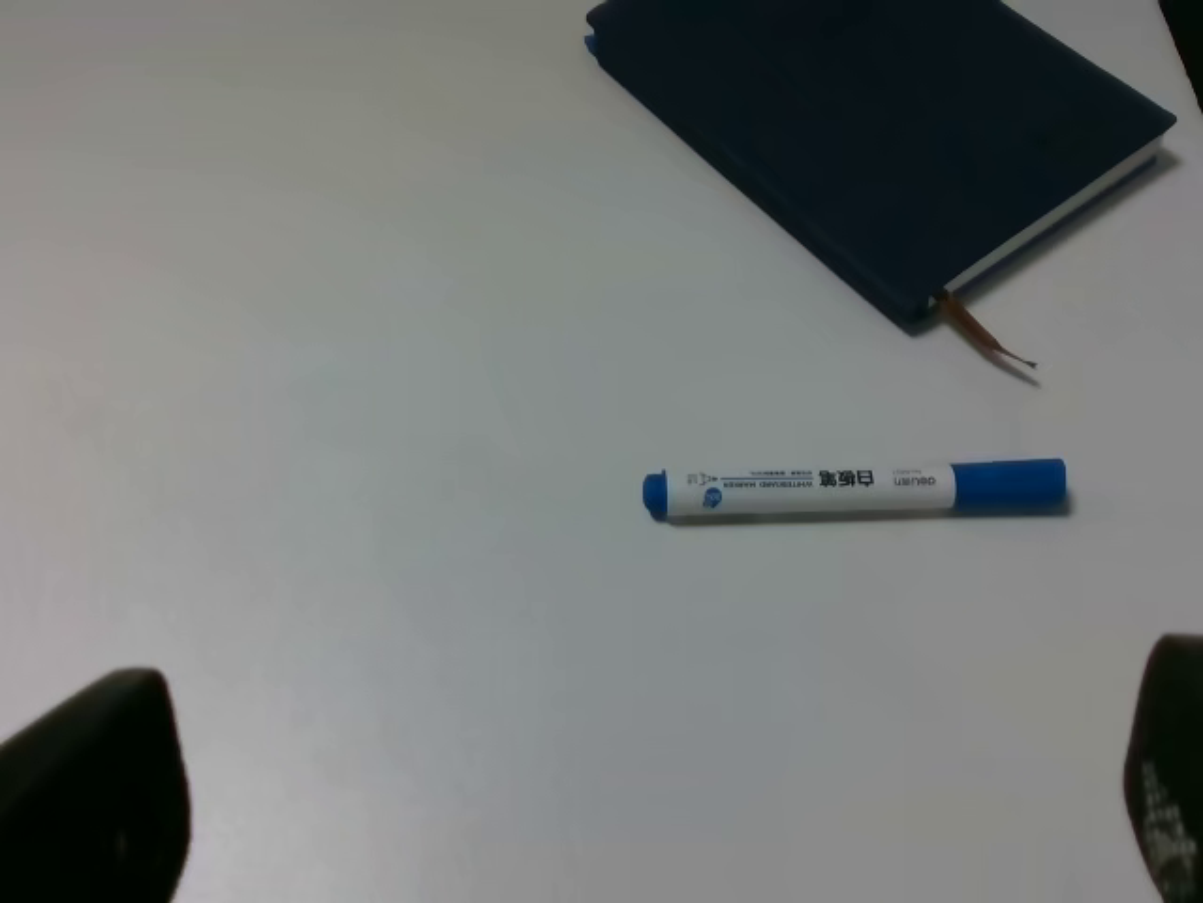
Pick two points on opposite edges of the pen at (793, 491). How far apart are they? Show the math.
Actual size ≈ 14.2 cm
Edge pixels: (643, 495), (1064, 484)
Size in pixels = sqrt((1064 - 643)^2 + (495 - 484)^2) = 421 px
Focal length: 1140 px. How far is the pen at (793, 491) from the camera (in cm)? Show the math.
Distance from the camera = focal length * actual size / size in pixels = 1140 * 14.2 / 421 = 38.5 cm
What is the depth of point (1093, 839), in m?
0.101
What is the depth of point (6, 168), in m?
0.485
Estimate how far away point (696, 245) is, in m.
0.461
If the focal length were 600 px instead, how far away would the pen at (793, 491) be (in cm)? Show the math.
Distance from the camera = focal length * actual size / size in pixels = 600 * 14.2 / 421 = 20.2 cm
